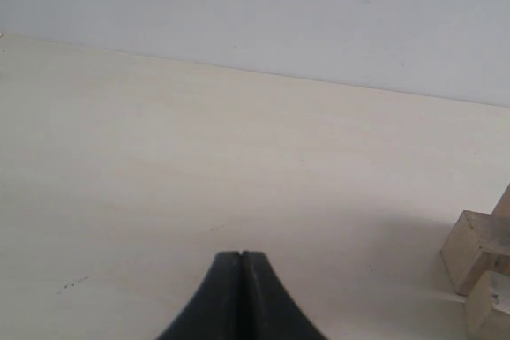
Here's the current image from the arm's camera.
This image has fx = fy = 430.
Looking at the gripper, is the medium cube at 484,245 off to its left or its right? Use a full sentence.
For alignment with the medium cube at 484,245, the direction of travel is right.

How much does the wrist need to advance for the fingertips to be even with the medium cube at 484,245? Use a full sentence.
Depth-wise, along the approach, the medium cube at 484,245 lies in front of the fingers by 0.191 m.

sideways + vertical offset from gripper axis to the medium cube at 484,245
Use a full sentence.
The gripper should go 0.184 m to the right and 0.100 m down.

